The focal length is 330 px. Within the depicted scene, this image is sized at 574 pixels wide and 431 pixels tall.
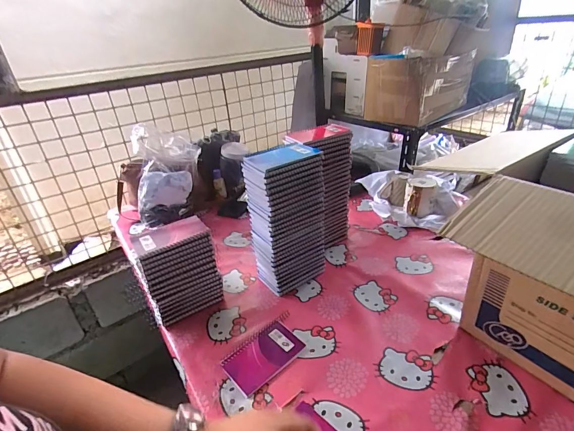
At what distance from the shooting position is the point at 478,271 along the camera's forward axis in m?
0.532

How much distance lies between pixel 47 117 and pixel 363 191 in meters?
0.936

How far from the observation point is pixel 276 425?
302 millimetres

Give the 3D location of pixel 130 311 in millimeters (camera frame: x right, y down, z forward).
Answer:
(-566, 345, 1187)

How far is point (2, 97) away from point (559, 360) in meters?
1.251

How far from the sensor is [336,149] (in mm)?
725

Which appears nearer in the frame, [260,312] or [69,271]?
[260,312]

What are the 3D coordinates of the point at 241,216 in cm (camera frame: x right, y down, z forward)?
(-13.7, 0.2, 100.0)

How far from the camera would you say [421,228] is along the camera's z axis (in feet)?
2.832

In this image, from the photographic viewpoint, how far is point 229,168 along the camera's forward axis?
105.8 cm

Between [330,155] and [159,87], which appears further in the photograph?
[159,87]

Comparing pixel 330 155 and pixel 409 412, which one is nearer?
pixel 409 412

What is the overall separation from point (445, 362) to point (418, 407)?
0.096 m

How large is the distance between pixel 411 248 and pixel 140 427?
0.670 m

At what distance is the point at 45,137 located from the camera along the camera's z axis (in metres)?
0.915

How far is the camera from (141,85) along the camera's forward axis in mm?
1025

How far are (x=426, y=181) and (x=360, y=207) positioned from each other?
19.6 cm

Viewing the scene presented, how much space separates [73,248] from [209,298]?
0.682m

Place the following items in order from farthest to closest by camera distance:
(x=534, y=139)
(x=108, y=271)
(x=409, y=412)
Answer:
(x=108, y=271) → (x=534, y=139) → (x=409, y=412)

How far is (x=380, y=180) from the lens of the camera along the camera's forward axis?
104.4 centimetres

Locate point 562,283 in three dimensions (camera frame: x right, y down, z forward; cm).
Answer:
(26.5, 6.6, 31.6)

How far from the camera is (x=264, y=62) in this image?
1276mm

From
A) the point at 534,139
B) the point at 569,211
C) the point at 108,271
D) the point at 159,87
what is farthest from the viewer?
the point at 108,271
